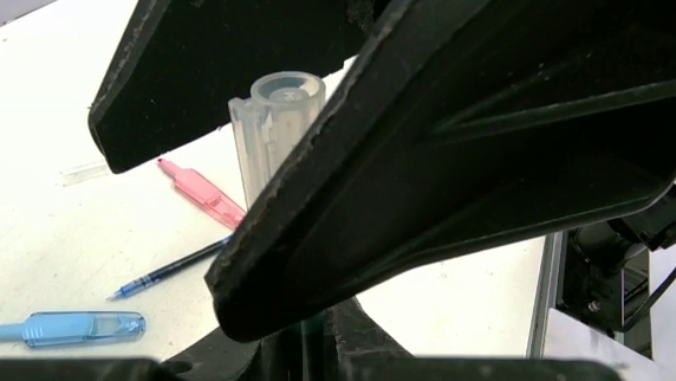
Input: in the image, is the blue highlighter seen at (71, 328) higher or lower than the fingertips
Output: Lower
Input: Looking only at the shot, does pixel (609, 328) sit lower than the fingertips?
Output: Yes
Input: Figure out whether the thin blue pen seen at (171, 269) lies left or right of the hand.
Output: Left
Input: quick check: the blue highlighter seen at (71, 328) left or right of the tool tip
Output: Left
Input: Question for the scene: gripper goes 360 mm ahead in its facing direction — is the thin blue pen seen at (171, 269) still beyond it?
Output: No
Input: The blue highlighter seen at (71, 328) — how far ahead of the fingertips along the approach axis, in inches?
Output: Roughly 3.3 in
